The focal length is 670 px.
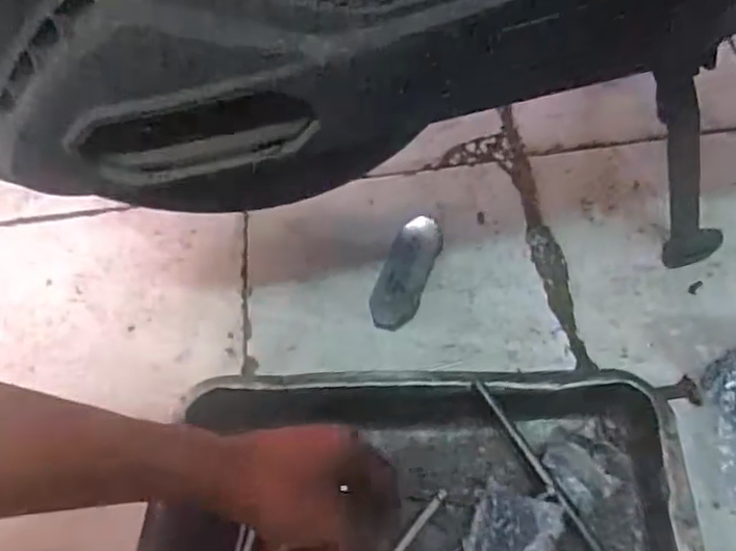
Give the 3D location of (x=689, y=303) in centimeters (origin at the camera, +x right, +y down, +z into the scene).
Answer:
(30.1, 2.6, 61.5)

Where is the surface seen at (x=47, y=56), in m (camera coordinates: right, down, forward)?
(-0.165, -0.113, 0.358)

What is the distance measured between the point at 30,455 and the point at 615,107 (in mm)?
674

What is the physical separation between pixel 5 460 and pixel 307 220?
1.367ft

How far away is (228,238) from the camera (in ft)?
2.325

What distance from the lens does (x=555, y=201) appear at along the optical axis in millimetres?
704

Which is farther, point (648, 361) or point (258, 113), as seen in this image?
point (648, 361)

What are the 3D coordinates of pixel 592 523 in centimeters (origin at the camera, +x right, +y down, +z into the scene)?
(17.3, 19.1, 51.0)

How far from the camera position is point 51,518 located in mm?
553

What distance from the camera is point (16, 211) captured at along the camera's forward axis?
2.493ft

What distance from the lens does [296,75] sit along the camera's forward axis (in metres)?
0.351

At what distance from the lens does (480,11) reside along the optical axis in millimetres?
345

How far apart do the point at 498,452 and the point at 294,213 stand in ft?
1.098

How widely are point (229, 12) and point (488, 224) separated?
1.336ft

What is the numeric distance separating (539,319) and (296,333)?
0.230 m

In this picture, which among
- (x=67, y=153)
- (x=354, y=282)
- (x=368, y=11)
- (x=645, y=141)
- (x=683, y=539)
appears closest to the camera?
(x=368, y=11)

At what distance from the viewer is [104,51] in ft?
1.144

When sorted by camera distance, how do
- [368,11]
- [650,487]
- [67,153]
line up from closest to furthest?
[368,11] < [67,153] < [650,487]

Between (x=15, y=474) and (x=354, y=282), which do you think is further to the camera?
(x=354, y=282)

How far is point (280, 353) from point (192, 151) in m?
0.283

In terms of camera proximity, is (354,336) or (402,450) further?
(354,336)

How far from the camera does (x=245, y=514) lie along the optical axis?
411 mm

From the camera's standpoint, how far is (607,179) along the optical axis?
713 millimetres
